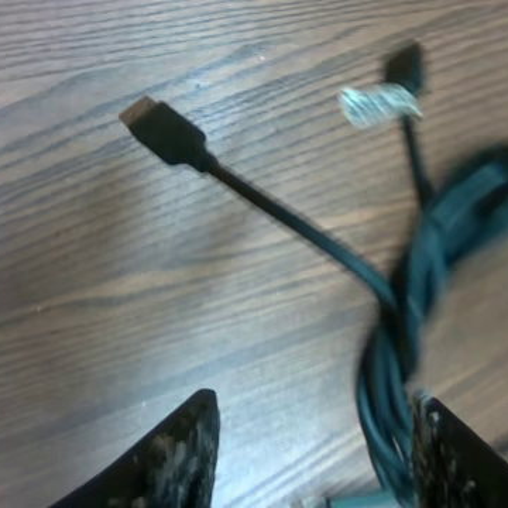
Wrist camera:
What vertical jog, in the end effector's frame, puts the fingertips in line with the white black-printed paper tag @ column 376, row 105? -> up 2.4 centimetres
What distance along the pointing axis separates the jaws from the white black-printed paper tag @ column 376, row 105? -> 27.0 centimetres
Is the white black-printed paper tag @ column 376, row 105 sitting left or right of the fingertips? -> right
